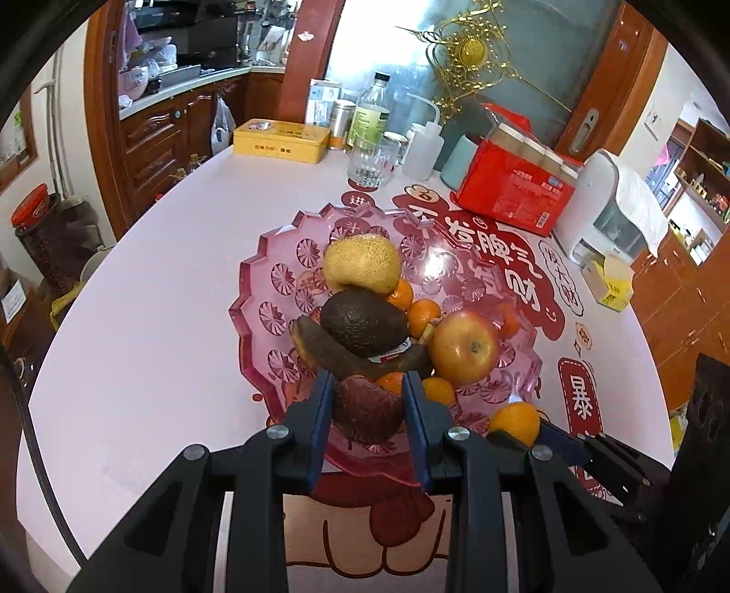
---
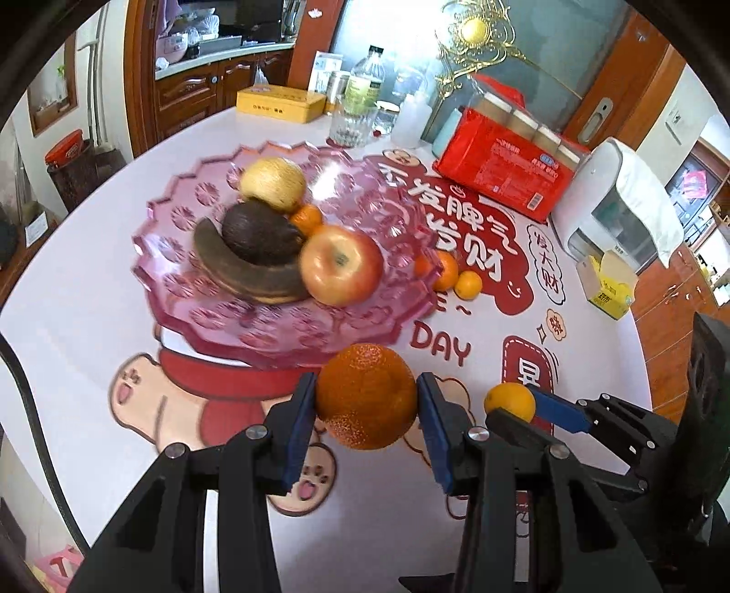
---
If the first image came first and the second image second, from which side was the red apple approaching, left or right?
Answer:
right
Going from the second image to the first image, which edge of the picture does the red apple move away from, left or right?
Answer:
left
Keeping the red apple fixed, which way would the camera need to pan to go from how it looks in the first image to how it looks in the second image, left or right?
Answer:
right
